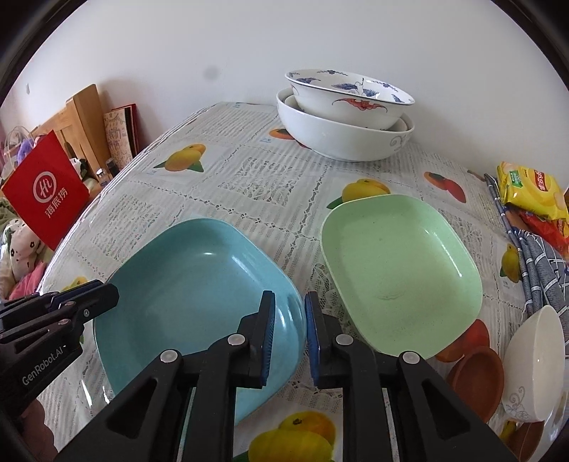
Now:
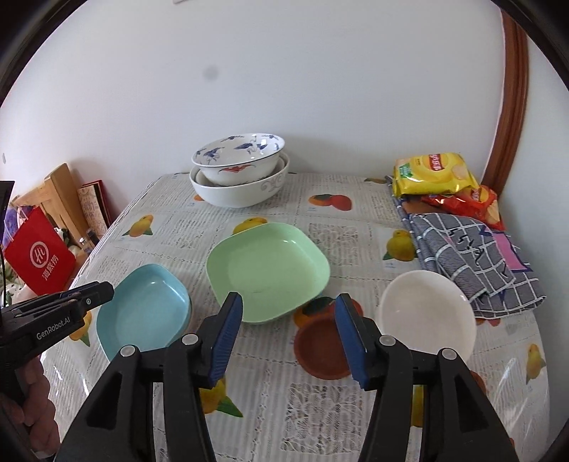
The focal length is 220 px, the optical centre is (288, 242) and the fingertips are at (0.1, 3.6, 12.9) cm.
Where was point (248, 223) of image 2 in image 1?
[365, 186]
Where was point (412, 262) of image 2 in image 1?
[518, 284]
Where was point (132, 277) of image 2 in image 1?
[170, 236]
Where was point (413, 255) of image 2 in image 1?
[519, 277]
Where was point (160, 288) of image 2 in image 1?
[223, 262]
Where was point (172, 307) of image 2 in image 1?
[243, 295]
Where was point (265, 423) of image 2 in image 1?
out of view
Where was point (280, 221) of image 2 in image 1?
[409, 195]
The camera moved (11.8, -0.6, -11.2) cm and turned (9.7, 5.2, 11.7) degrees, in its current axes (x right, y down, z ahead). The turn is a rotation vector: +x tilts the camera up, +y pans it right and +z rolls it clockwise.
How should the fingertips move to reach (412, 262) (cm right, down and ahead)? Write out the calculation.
Match in image 1: (518, 284)
Lens distortion: too large to triangulate
Depth by eye ≈ 30.1 cm
Right of the camera ≈ 19.2 cm
Down from the camera ≈ 3.0 cm
From the fingertips = (right, down, depth) - fingertips = (19.2, 3.0, 30.1) - (0.1, 3.6, 12.9) = (19.1, -0.6, 17.2) cm
Between the fingers? no
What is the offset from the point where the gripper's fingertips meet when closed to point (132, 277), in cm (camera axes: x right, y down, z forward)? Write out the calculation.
Match in image 1: (170, 236)
Lens distortion: too large to triangulate
Depth by eye ≈ 25.4 cm
Right of the camera ≈ -22.5 cm
Down from the camera ≈ 5.0 cm
From the fingertips = (right, down, depth) - fingertips = (-22.5, 5.0, 25.4) - (0.1, 3.6, 12.9) = (-22.6, 1.4, 12.5) cm
Between the fingers? no
